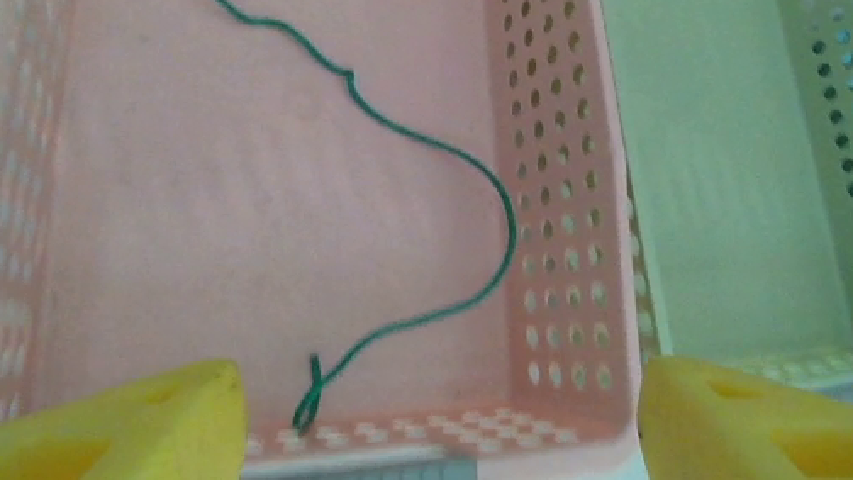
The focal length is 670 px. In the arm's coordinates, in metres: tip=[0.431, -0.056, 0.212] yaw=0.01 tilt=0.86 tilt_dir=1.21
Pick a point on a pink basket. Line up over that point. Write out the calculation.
Pink basket: pixel (180, 195)
Where the gripper would land: (258, 381)
Offset right in the picture ~ -0.036 m
Offset up in the picture ~ 0.070 m
Picture right, in the arm's axes = (cos(yaw), sin(yaw)) = (cos(0.01), sin(0.01)) = (1.000, 0.010)
Picture up, in the arm's axes = (-sin(yaw), cos(yaw)) = (-0.010, 1.000)
Move = offset right * picture right + offset up * picture up = -0.036 * (1.000, 0.010) + 0.070 * (-0.010, 1.000) = (-0.037, 0.070) m
Goal = tip + move = (0.431, -0.056) + (-0.037, 0.070) = (0.394, 0.014) m
Distance to move = sqrt((-0.037)**2 + 0.070**2) = 0.079 m
Lined up to begin with (within 0.02 m)? 0.079 >= 0.02, so no
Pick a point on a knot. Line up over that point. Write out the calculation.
Knot: pixel (304, 416)
Where the gripper would land: (258, 381)
Offset right in the picture ~ 0.019 m
Offset up in the picture ~ -0.014 m
Picture right, in the arm's axes = (cos(yaw), sin(yaw)) = (cos(0.01), sin(0.01)) = (1.000, 0.010)
Picture up, in the arm's axes = (-sin(yaw), cos(yaw)) = (-0.010, 1.000)
Move = offset right * picture right + offset up * picture up = 0.019 * (1.000, 0.010) + (-0.014) * (-0.010, 1.000) = (0.019, -0.014) m
Goal = tip + move = (0.431, -0.056) + (0.019, -0.014) = (0.450, -0.070) m
Distance to move = sqrt(0.019**2 + (-0.014)**2) = 0.024 m
Lined up to begin with (within 0.02 m)? 0.024 >= 0.02, so no
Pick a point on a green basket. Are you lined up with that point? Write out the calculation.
Green basket: pixel (797, 151)
Where the gripper would land: (258, 381)
Offset right in the picture ~ 0.306 m
Offset up in the picture ~ 0.126 m
Picture right, in the arm's axes = (cos(yaw), sin(yaw)) = (cos(0.01), sin(0.01)) = (1.000, 0.010)
Picture up, in the arm's axes = (-sin(yaw), cos(yaw)) = (-0.010, 1.000)
Move = offset right * picture right + offset up * picture up = 0.306 * (1.000, 0.010) + 0.126 * (-0.010, 1.000) = (0.305, 0.129) m
Goal = tip + move = (0.431, -0.056) + (0.305, 0.129) = (0.736, 0.073) m
Distance to move = sqrt(0.305**2 + 0.129**2) = 0.331 m
Lined up (within 0.02 m)? 0.331 >= 0.02, so no
